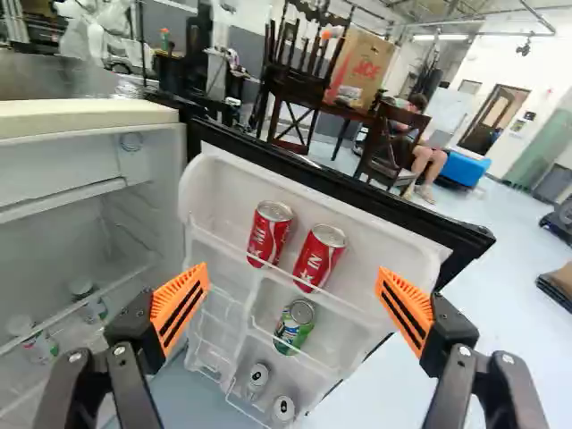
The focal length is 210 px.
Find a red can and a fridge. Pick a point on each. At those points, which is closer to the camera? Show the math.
Red can: pixel (326, 241), depth ≈ 28.4 cm
Fridge: pixel (149, 198), depth ≈ 46.9 cm
Depths: 28.4 < 46.9
Closer: red can
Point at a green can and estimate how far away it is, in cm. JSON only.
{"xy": [295, 326], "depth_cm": 37.8}
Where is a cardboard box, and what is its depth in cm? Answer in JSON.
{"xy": [364, 58], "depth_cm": 202.5}
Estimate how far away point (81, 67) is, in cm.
38.5
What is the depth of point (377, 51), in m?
2.010
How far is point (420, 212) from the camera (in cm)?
27.4
